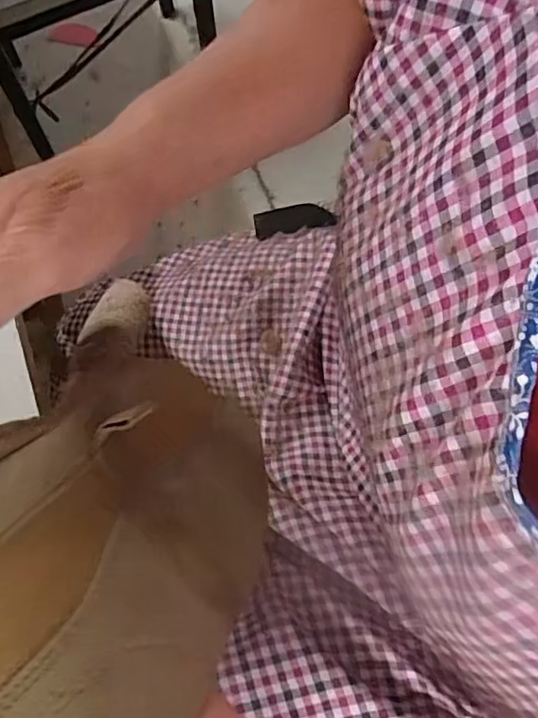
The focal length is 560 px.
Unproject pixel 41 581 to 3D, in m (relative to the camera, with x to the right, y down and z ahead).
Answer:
(-0.070, 0.067, 0.170)

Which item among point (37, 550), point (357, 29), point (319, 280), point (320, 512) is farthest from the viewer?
point (319, 280)

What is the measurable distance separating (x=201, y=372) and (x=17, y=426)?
1.071 feet

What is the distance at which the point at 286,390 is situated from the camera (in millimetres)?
437

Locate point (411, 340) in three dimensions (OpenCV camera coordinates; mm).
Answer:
(59, -9, 245)

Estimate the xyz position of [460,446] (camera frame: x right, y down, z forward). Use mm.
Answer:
(70, 31, 219)

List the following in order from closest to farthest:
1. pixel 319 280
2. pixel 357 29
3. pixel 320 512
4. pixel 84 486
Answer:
pixel 84 486, pixel 357 29, pixel 320 512, pixel 319 280

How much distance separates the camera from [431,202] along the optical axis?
0.745 ft

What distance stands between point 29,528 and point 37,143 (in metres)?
1.00

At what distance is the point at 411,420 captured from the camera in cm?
24.4

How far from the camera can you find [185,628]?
202 millimetres

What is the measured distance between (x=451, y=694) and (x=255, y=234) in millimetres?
388

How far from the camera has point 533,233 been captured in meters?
0.19

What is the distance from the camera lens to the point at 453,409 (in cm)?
23.0

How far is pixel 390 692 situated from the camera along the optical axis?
1.158 feet

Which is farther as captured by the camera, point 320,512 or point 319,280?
point 319,280

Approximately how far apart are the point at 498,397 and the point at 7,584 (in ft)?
0.56

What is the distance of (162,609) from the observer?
199 mm

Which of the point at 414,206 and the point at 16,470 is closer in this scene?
the point at 16,470

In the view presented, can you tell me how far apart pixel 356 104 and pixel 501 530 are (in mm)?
200

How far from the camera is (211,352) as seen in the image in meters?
0.50

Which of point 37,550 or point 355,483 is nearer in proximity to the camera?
point 37,550

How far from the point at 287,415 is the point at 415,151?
0.25 metres
